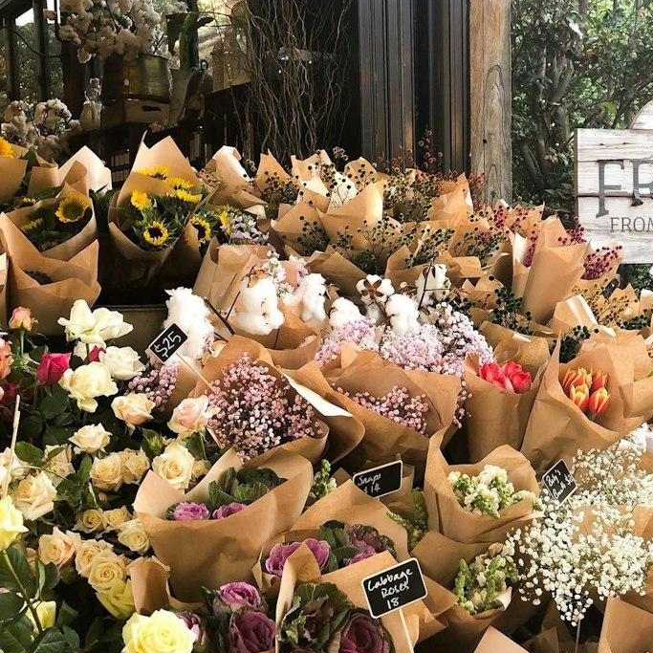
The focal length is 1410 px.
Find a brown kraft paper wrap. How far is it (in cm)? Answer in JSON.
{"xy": [221, 536], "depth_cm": 196.4}
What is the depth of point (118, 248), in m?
2.421
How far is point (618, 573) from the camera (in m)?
2.097
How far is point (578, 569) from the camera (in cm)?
208.2
